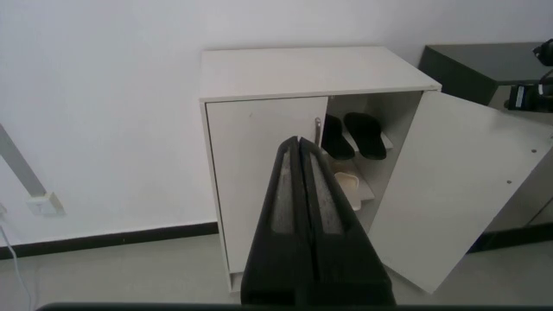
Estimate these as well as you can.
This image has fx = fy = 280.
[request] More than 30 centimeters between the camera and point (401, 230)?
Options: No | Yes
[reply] Yes
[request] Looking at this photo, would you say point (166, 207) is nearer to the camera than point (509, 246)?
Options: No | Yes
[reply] Yes
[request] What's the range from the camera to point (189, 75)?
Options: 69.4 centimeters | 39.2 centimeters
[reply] 69.4 centimeters
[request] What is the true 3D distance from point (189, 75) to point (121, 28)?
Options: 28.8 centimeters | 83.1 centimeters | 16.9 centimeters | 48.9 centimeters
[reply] 16.9 centimeters
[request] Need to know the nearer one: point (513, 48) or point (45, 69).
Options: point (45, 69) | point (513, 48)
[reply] point (45, 69)
